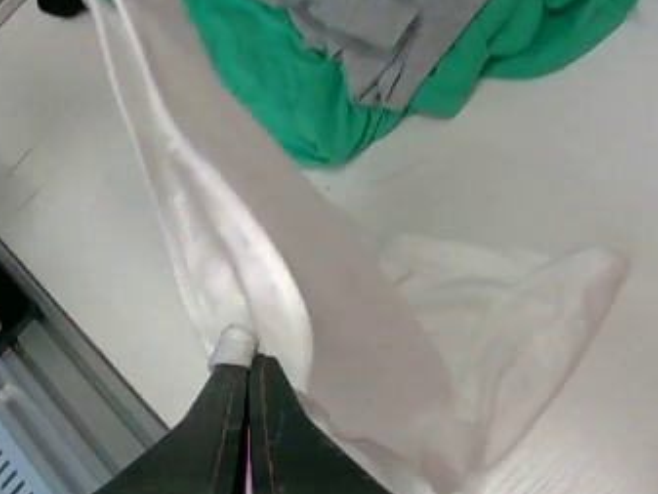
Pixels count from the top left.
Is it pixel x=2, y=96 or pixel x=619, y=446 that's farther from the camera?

pixel x=2, y=96

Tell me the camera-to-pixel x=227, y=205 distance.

about 0.167 m

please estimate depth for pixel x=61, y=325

about 0.577 m

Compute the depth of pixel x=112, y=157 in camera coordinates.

about 0.627 m

